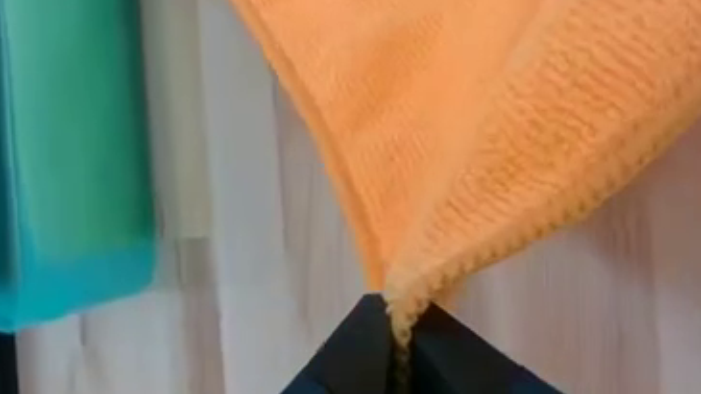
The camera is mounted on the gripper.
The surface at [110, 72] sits 29 centimetres from the camera.
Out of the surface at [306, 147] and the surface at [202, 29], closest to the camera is the surface at [306, 147].
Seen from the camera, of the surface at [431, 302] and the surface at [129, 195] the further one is the surface at [129, 195].
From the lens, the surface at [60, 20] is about 27 centimetres away.
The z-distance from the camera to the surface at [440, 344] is 8 centimetres.
